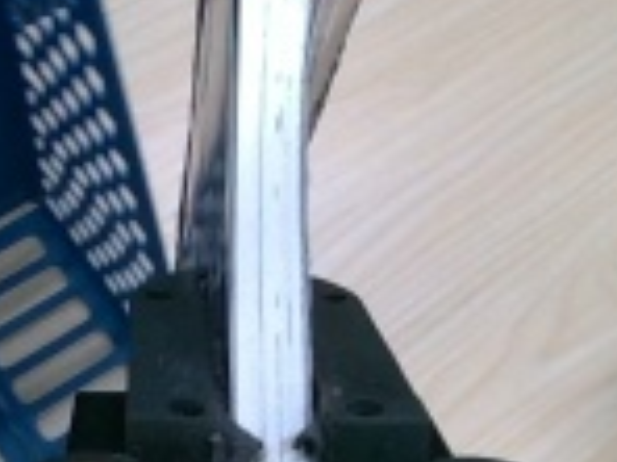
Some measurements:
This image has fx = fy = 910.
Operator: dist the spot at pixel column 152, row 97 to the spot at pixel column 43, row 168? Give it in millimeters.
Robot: The segment joining the spot at pixel column 152, row 97 and the spot at pixel column 43, row 168 has a length of 121 mm.
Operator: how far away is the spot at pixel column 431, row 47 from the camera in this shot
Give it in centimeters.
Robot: Looking through the camera, the spot at pixel column 431, row 47 is about 61.6 cm away.
